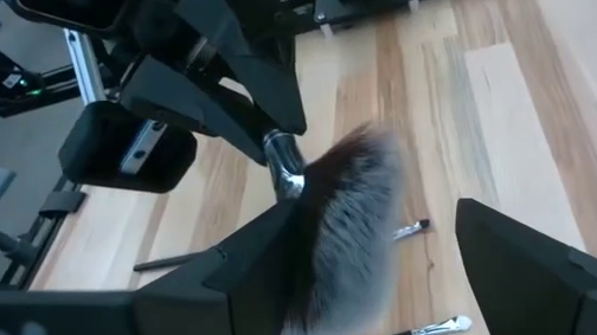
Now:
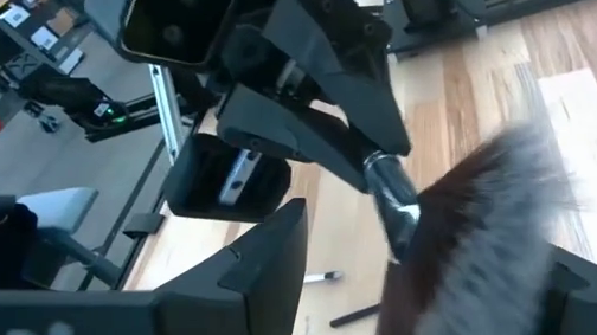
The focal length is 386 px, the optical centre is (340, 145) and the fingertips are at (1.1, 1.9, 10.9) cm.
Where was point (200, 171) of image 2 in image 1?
[101, 138]
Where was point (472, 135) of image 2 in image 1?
[400, 105]
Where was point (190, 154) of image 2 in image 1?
[89, 120]
